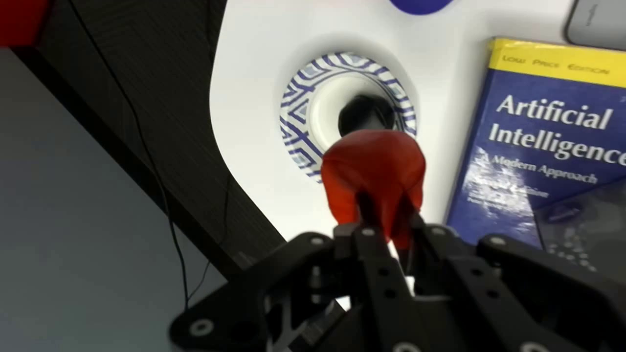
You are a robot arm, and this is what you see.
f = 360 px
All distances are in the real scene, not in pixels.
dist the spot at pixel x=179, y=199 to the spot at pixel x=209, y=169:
0.27 m
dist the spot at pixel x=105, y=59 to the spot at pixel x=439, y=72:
1.56 m
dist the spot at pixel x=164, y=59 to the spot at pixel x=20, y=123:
0.59 m
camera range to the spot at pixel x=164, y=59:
1.39 m
